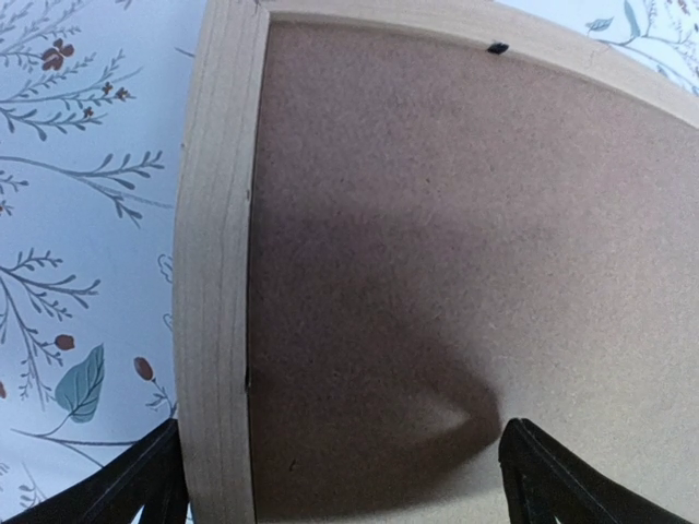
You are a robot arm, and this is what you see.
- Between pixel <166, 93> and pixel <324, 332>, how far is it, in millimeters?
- 89 millimeters
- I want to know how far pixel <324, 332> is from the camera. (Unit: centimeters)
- 9.7 centimeters
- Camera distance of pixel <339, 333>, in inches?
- 3.8 inches
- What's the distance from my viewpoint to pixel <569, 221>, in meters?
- 0.108 meters
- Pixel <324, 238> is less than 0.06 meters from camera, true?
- Nope
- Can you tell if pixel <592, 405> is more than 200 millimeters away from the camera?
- Nope
